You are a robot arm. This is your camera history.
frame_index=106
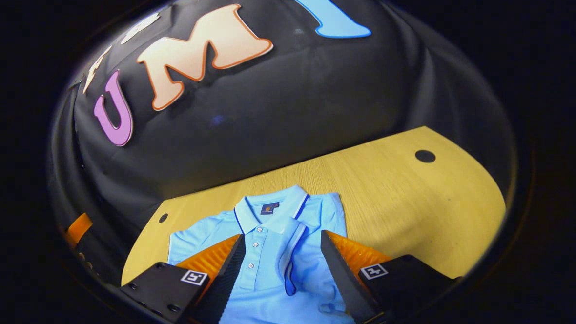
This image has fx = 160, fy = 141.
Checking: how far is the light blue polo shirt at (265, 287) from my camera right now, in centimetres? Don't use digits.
fifteen centimetres

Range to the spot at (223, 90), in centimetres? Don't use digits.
thirty-one centimetres

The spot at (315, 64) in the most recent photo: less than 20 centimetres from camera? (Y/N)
N

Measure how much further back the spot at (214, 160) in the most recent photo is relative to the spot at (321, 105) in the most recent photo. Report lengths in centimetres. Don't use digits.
six centimetres

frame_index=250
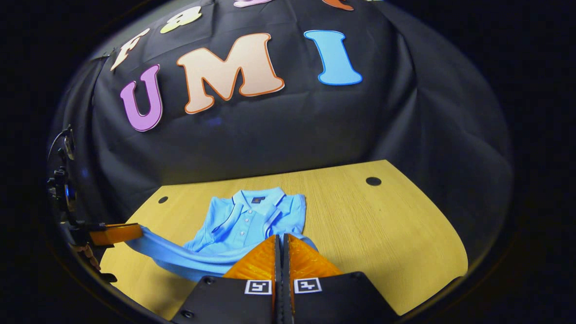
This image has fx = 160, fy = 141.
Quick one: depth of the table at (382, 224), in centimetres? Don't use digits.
twenty-nine centimetres

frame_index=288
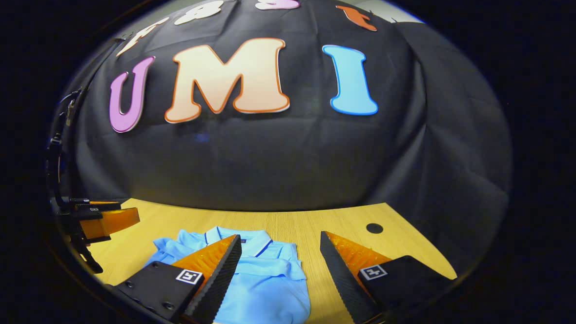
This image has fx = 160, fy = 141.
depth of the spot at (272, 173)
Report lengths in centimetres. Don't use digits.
forty-three centimetres

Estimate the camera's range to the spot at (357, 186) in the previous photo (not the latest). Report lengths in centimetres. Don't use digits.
forty-five centimetres

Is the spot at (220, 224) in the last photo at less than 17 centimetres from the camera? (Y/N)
N

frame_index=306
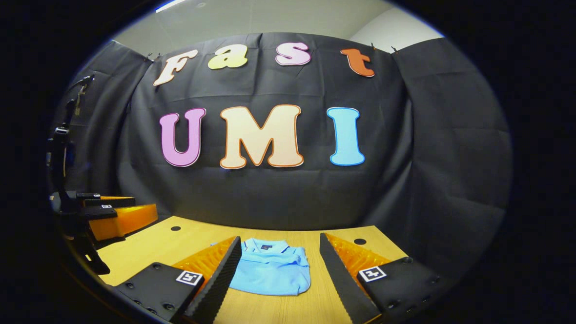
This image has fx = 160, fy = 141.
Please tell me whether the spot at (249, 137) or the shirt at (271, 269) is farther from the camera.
the spot at (249, 137)

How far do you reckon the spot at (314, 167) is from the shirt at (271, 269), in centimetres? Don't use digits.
forty-eight centimetres

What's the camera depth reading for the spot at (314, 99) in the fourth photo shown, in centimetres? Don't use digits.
sixty-eight centimetres

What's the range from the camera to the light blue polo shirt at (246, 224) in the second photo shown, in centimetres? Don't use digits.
thirty-six centimetres

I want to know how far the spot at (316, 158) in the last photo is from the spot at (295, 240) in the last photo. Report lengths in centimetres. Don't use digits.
forty centimetres

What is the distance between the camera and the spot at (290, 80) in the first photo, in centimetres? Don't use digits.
thirty-one centimetres

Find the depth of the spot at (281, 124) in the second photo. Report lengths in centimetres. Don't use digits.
fifty-one centimetres

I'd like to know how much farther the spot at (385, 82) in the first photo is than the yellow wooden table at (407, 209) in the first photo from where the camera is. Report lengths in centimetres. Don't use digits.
twelve centimetres

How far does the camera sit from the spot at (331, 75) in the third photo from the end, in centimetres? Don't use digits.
forty-five centimetres

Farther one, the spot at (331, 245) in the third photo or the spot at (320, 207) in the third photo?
the spot at (320, 207) in the third photo

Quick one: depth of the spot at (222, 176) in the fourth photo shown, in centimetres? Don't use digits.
sixty-five centimetres

